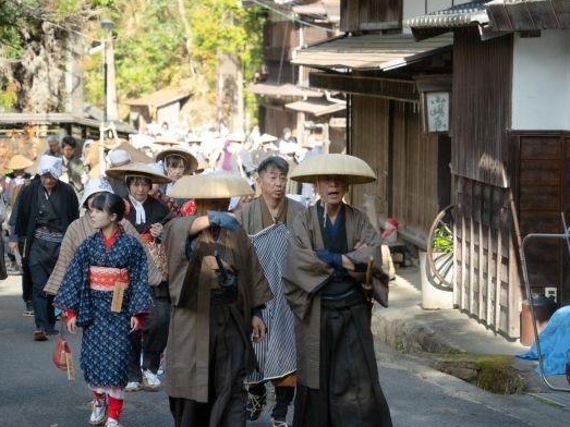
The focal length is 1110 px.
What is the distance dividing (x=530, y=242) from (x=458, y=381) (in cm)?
242

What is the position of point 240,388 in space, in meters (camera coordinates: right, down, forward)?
(-0.28, 1.10, 6.93)

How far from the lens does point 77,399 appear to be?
8.93 m

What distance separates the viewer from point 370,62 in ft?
50.1

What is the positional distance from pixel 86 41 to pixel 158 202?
1063 inches

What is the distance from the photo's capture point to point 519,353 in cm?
1128

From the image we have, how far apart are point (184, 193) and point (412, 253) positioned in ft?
38.3

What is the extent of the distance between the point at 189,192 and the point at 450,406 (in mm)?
3176

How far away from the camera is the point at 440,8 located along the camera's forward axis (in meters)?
16.4

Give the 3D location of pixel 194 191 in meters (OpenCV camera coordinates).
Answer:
(-0.56, -0.14, 6.87)

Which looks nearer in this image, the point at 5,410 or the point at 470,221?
the point at 5,410

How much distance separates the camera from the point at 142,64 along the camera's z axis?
5286 cm

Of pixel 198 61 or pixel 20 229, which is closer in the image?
pixel 20 229

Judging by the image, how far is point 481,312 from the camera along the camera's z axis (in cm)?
1319

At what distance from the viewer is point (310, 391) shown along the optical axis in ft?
22.6

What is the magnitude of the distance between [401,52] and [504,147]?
3.55 m

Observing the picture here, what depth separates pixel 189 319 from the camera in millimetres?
6949

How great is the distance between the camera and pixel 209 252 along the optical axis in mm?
6933

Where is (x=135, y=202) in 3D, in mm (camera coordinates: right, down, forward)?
(-1268, -97, 9371)

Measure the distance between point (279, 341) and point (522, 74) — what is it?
4.94 metres

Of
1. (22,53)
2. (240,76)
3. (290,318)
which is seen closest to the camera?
(290,318)

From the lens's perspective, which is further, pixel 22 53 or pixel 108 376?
pixel 22 53

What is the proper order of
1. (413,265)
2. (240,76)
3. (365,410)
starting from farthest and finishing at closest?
1. (240,76)
2. (413,265)
3. (365,410)
